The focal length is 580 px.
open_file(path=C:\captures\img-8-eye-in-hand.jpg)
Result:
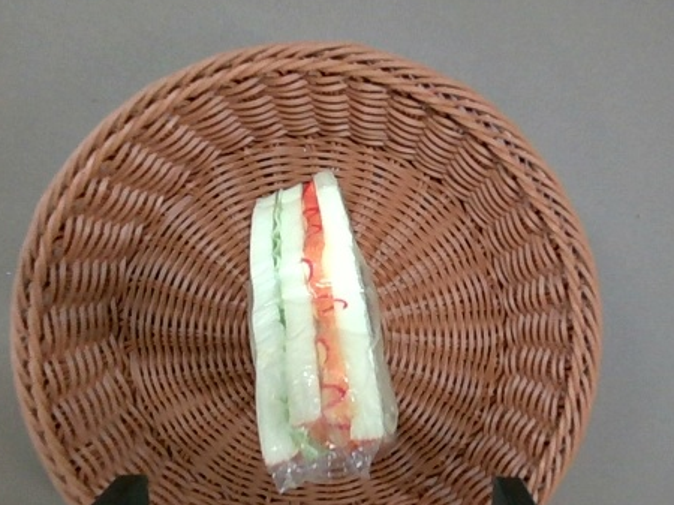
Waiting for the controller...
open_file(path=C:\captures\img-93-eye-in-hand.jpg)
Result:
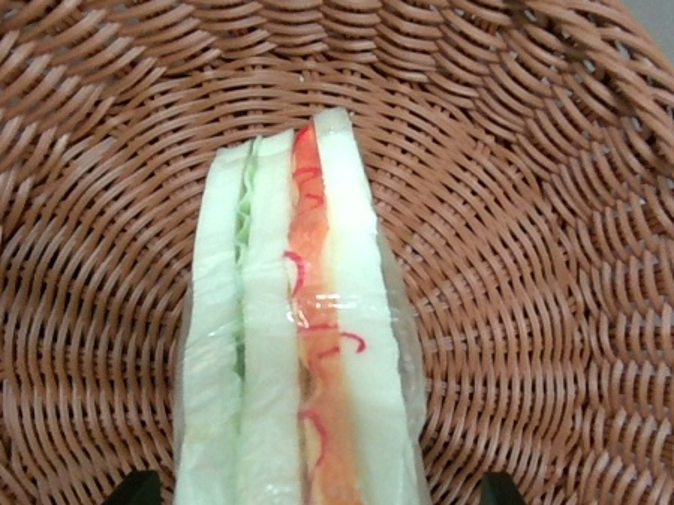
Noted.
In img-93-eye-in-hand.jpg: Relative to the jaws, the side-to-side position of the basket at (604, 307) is 98 millimeters to the right.
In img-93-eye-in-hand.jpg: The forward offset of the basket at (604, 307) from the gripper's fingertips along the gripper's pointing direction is 53 millimeters.
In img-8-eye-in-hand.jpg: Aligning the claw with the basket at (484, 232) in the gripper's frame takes 79 millimeters to the right and 62 millimeters up.
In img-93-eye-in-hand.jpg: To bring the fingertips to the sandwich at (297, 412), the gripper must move 2 millimeters to the left, 37 millimeters up and 40 millimeters back.
